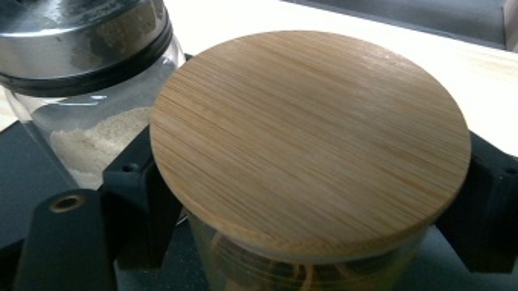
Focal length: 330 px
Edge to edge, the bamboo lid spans 57 millimetres.
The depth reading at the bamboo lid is 59 millimetres.
